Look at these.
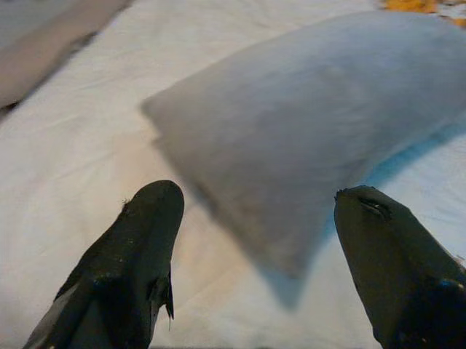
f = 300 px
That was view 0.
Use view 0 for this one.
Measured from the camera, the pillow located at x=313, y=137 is 23.3cm away.
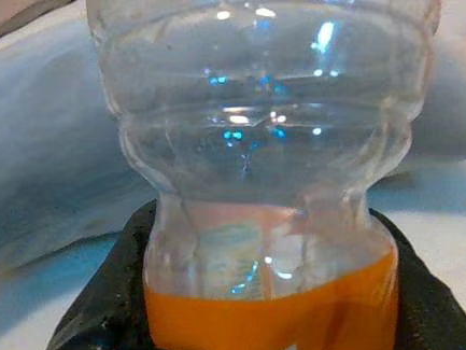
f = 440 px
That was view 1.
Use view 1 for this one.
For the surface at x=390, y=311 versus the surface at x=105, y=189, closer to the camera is the surface at x=390, y=311.
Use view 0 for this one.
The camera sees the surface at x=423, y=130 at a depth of 31.1cm.
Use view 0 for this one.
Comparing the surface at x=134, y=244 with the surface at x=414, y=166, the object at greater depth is the surface at x=414, y=166.
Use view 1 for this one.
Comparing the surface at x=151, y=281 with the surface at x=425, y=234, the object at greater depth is the surface at x=425, y=234.
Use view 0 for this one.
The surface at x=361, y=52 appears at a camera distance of 27.8cm.
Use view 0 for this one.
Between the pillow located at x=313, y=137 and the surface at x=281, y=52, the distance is 10.8cm.
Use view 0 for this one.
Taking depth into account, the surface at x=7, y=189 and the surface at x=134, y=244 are 40.0cm apart.
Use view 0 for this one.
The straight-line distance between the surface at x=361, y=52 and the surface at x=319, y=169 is 13.5cm.
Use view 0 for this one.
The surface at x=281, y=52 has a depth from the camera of 28.9cm.
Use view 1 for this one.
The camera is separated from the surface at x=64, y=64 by 27.8cm.
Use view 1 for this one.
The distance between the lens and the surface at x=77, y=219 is 28.4cm.
